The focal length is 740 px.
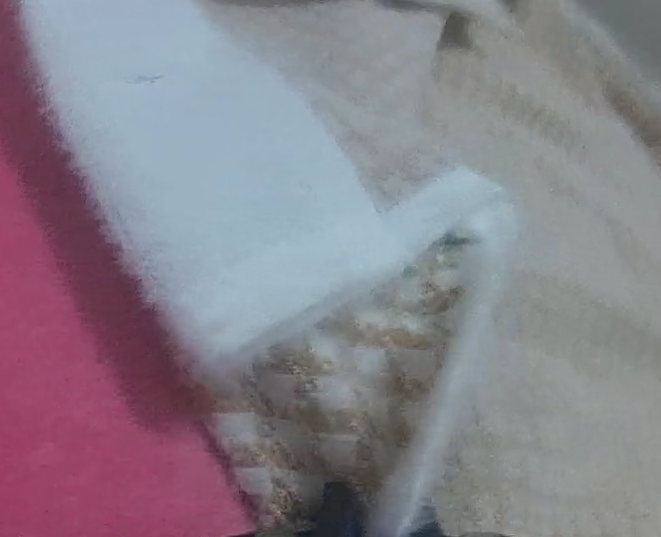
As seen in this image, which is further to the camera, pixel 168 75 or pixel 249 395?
pixel 168 75

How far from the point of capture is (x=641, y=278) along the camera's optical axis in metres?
0.35

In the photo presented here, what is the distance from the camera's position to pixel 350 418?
0.14m

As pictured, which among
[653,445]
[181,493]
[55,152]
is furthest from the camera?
[653,445]

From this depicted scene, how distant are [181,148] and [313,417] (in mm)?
74

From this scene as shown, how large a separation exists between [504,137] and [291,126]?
7.89 inches

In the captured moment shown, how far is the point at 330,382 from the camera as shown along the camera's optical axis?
5.92 inches

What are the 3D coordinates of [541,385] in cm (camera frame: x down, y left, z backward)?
(4.0, -7.3, -24.8)

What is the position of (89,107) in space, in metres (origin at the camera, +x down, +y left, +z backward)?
(-0.040, 0.060, -0.175)

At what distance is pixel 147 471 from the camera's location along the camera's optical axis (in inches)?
5.70

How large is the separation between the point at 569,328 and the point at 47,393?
0.681ft

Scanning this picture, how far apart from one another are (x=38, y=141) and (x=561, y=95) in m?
0.39

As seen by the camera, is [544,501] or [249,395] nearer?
[249,395]

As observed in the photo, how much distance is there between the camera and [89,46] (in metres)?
0.18

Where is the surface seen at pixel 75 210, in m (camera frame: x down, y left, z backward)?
(-0.015, 0.062, -0.174)

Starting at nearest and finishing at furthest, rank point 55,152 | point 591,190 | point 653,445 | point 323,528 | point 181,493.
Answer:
point 323,528, point 181,493, point 55,152, point 653,445, point 591,190

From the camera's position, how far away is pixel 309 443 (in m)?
0.14

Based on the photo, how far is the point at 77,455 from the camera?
138 millimetres

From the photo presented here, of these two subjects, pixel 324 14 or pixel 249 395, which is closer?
pixel 249 395

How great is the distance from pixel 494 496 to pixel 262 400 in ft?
0.28

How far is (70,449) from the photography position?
13.8cm

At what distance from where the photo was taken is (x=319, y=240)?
17.0 centimetres
